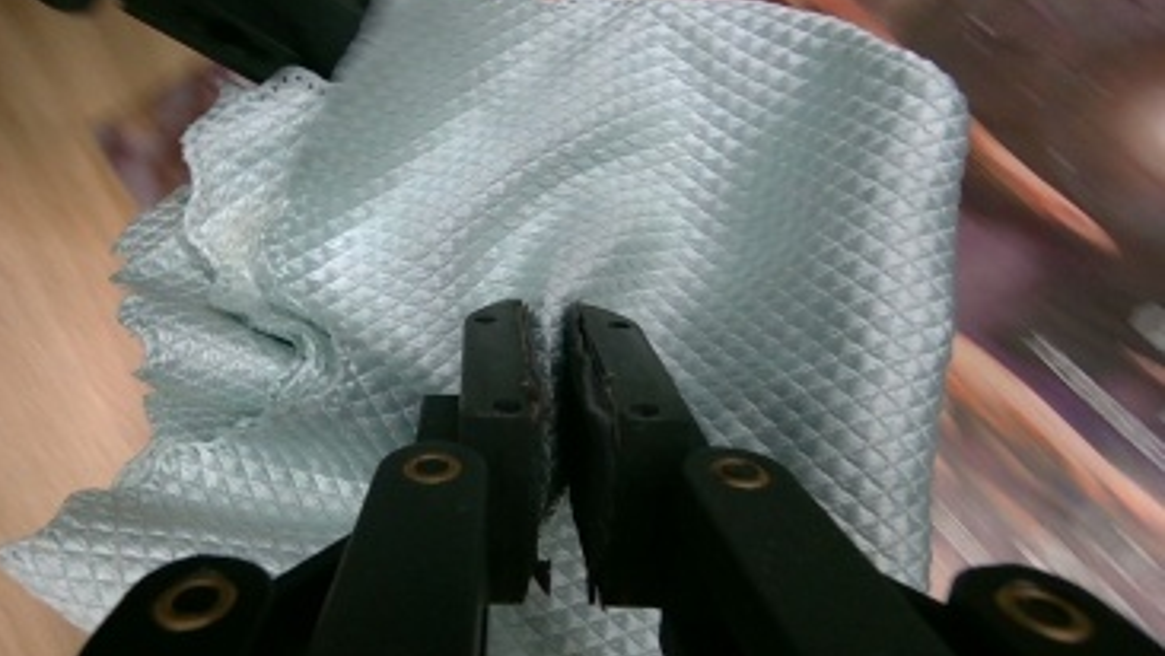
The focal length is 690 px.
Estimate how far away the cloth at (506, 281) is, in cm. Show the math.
True span: about 11.7 cm
Edges: (128, 300), (948, 259)
Span in the image = sqrt((948 - 128)^2 + (300 - 259)^2) = 821 px
Distance = focal length * true span / span in the image = 690 * 11.7 / 821 = 9.8 cm
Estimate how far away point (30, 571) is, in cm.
8.8
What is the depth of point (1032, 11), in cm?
13.2
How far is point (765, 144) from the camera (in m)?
0.10
